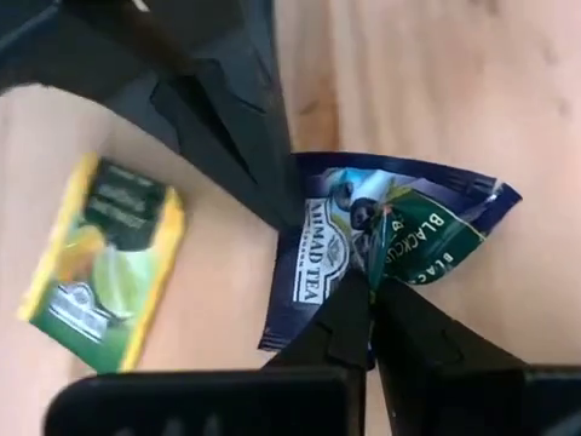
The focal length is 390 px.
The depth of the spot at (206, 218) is 15 cm.
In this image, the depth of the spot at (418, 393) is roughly 6 cm.
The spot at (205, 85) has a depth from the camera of 10 cm.
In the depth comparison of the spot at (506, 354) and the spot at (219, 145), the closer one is the spot at (506, 354).
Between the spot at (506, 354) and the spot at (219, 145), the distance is 8 cm.
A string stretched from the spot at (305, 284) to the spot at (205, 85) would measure 6 cm.
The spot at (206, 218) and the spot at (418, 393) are 10 cm apart.
